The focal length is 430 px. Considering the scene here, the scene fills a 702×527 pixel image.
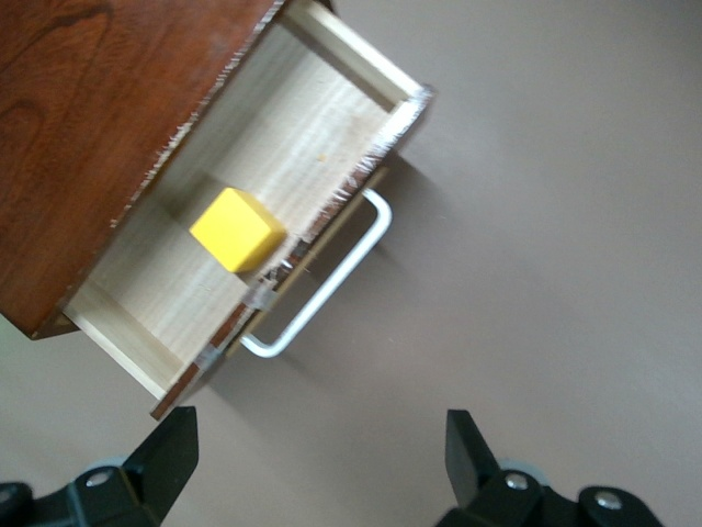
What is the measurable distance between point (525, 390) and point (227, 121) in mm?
411

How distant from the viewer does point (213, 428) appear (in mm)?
519

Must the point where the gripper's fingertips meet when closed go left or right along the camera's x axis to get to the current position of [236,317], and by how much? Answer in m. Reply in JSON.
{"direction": "left", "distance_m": 0.077}

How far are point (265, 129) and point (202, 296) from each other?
0.16 metres

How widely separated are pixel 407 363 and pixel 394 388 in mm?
32

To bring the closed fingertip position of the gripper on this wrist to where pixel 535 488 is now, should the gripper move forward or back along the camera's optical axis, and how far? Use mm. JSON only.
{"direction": "back", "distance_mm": 62}

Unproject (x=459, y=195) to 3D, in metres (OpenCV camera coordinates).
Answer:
(0.116, -0.076, 0.467)

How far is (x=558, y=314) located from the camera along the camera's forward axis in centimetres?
45.5

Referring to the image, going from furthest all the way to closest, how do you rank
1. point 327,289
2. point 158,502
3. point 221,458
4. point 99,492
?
1. point 221,458
2. point 327,289
3. point 158,502
4. point 99,492

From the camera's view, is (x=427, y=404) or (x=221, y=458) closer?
(x=427, y=404)

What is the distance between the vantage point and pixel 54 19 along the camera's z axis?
0.30 meters

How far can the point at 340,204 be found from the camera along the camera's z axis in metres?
0.30

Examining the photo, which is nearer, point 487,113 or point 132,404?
point 487,113

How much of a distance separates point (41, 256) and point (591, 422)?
539mm

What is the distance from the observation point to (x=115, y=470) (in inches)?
4.33

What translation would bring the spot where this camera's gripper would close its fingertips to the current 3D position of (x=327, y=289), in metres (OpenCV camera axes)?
(-0.011, -0.040, 0.182)

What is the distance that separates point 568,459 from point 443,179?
0.34 metres

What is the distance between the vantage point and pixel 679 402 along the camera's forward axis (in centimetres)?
44.0

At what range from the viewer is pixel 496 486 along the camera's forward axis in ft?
0.34

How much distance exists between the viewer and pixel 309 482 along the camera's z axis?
1.648ft

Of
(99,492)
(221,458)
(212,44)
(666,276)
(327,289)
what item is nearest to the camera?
(99,492)

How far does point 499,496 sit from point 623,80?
48.8 cm

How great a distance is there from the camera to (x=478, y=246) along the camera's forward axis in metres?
0.47

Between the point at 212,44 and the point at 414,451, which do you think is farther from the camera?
the point at 414,451

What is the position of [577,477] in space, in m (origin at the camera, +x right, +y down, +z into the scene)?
(0.244, 0.231, 0.458)

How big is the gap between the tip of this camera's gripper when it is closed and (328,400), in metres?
0.35

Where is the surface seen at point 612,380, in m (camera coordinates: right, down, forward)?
(0.276, 0.123, 0.449)
